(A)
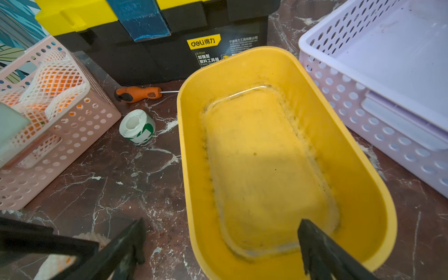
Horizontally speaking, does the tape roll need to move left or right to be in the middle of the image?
Right.
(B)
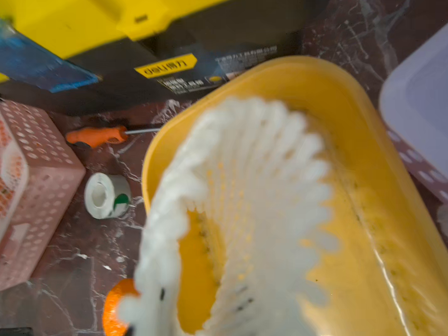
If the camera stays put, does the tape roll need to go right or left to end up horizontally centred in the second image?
Right.
